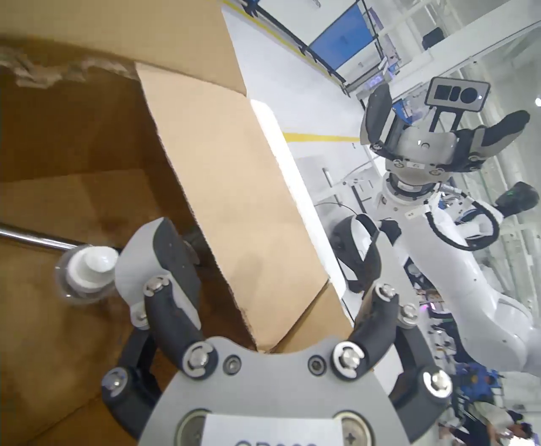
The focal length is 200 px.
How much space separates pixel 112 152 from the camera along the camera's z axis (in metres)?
0.21

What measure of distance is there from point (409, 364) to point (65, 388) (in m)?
0.27

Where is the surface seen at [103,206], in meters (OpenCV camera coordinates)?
(-0.198, -0.019, 0.224)

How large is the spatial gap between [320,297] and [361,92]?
19.227 feet

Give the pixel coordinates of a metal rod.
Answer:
(34, 239)

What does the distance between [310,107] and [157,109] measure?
9.742 ft

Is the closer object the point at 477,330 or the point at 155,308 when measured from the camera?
the point at 155,308

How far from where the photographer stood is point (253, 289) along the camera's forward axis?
0.16 meters

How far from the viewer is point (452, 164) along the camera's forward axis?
19.9 cm

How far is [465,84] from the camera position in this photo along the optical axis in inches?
8.50

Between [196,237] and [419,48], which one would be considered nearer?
[196,237]

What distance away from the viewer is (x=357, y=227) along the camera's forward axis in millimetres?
1775

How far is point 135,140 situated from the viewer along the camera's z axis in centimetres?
20.8

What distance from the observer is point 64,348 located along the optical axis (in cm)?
16.9

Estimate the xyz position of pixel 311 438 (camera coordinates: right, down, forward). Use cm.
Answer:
(0.8, 5.0, 4.3)

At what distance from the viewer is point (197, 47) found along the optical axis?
0.18 metres

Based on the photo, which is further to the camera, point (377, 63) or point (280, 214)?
point (377, 63)

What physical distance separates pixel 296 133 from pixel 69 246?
2.24m
